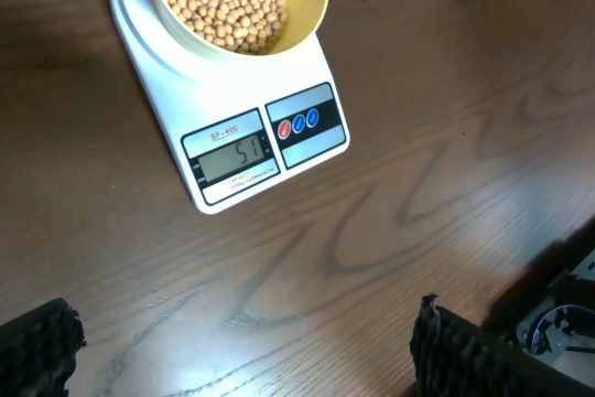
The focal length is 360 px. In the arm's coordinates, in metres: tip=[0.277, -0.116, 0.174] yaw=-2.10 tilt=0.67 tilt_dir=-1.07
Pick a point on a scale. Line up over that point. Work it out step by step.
Scale: pixel (250, 116)
Going straight down, the gripper lands at: (154, 267)
Offset right in the image ~ 0.065 m
Offset up in the image ~ 0.115 m
Image right, in the arm's axes = (cos(yaw), sin(yaw)) = (cos(-2.10), sin(-2.10)) = (-0.505, -0.863)
Image up, in the arm's axes = (-sin(yaw), cos(yaw)) = (0.863, -0.505)
Move = offset right * image right + offset up * image up = 0.065 * (-0.505, -0.863) + 0.115 * (0.863, -0.505) = (0.066, -0.114) m
New position = tip + move = (0.277, -0.116) + (0.066, -0.114) = (0.343, -0.230) m
Length of the move = sqrt(0.066**2 + (-0.114)**2) = 0.132 m
Already lined up (within 0.02 m)? 0.132 >= 0.02, so no
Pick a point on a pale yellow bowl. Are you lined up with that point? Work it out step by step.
Pale yellow bowl: pixel (304, 21)
Going straight down, the gripper lands at: (154, 267)
Offset right in the image ~ 0.085 m
Offset up in the image ~ 0.171 m
Image right, in the arm's axes = (cos(yaw), sin(yaw)) = (cos(-2.10), sin(-2.10)) = (-0.505, -0.863)
Image up, in the arm's axes = (-sin(yaw), cos(yaw)) = (0.863, -0.505)
Move = offset right * image right + offset up * image up = 0.085 * (-0.505, -0.863) + 0.171 * (0.863, -0.505) = (0.105, -0.160) m
New position = tip + move = (0.277, -0.116) + (0.105, -0.160) = (0.382, -0.276) m
Length of the move = sqrt(0.105**2 + (-0.160)**2) = 0.191 m
Lined up (within 0.02 m)? 0.191 >= 0.02, so no
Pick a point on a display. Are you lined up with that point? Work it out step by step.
Display: pixel (240, 153)
Going straight down, the gripper lands at: (154, 267)
Offset right in the image ~ 0.058 m
Offset up in the image ~ 0.086 m
Image right, in the arm's axes = (cos(yaw), sin(yaw)) = (cos(-2.10), sin(-2.10)) = (-0.505, -0.863)
Image up, in the arm's axes = (-sin(yaw), cos(yaw)) = (0.863, -0.505)
Move = offset right * image right + offset up * image up = 0.058 * (-0.505, -0.863) + 0.086 * (0.863, -0.505) = (0.045, -0.093) m
New position = tip + move = (0.277, -0.116) + (0.045, -0.093) = (0.322, -0.209) m
Length of the move = sqrt(0.045**2 + (-0.093)**2) = 0.103 m
Lined up (within 0.02 m)? 0.103 >= 0.02, so no
